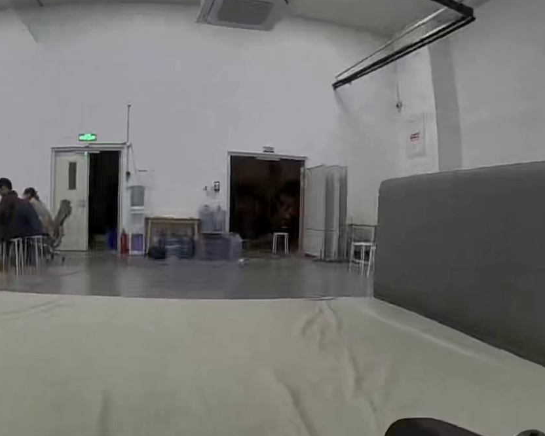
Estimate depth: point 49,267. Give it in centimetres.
461.9 centimetres
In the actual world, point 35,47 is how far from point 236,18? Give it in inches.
183.9 inches
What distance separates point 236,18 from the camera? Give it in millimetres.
4348 millimetres
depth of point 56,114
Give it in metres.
6.240 metres
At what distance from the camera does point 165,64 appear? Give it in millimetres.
6960 millimetres
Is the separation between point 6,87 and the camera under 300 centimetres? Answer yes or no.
No
